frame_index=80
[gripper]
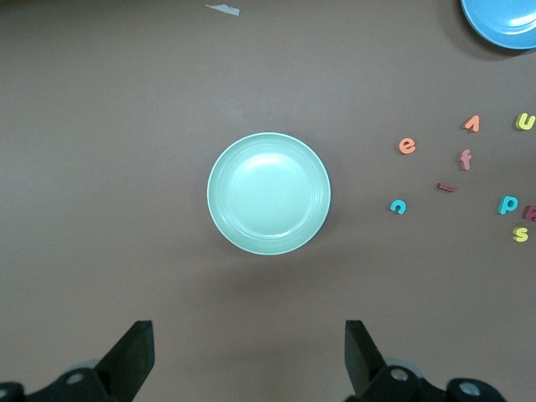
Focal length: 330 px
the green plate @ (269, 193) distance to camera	53.8 cm
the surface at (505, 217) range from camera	54.6 cm
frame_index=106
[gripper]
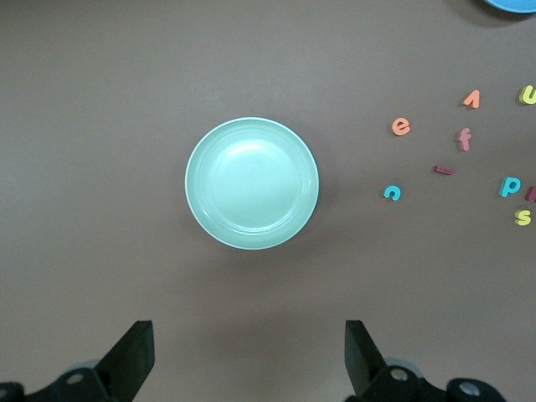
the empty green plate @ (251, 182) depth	49.8 cm
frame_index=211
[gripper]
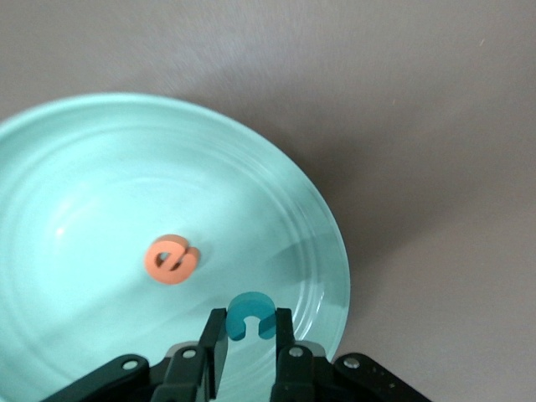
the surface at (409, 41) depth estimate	15.5 cm
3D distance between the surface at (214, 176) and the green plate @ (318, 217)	5.4 cm
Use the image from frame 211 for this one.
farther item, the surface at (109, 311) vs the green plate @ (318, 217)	the surface at (109, 311)
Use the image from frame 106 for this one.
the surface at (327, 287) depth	53.7 cm
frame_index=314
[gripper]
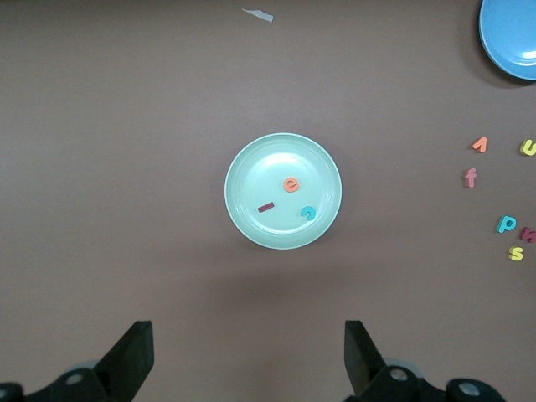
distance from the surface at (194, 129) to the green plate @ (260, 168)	13.2 cm
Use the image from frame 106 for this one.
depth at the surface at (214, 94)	47.8 cm
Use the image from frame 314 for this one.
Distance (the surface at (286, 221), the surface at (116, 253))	31.4 cm
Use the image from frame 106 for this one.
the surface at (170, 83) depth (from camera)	47.4 cm
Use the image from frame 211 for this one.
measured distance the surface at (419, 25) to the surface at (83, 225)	19.1 cm
